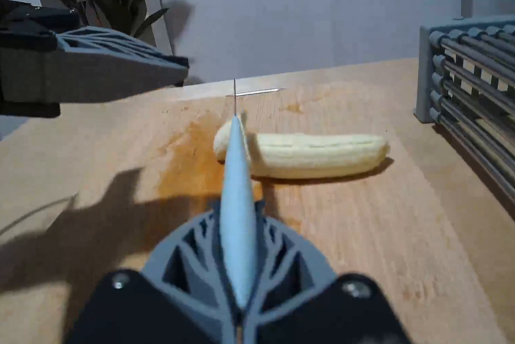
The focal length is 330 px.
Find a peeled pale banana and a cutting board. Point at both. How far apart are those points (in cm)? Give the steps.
Peeled pale banana: pixel (277, 156), depth ≈ 21.8 cm
Cutting board: pixel (378, 224), depth ≈ 18.0 cm
Gap across the image ≈ 6.2 cm
Depth gap = 21.8 − 18.0 = 3.8 cm
Distance = √(gap across the image² + depth gap²) = √(6.2² + 3.8²) = 7.3 cm
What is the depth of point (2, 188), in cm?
32.5
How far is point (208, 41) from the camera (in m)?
1.62
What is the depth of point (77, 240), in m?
0.21
